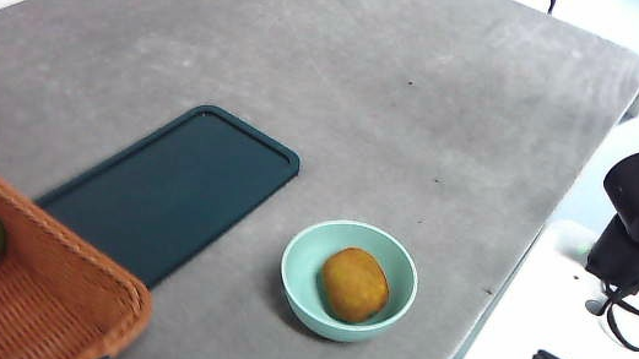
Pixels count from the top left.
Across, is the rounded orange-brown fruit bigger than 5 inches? No.
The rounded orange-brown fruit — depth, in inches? 19.6
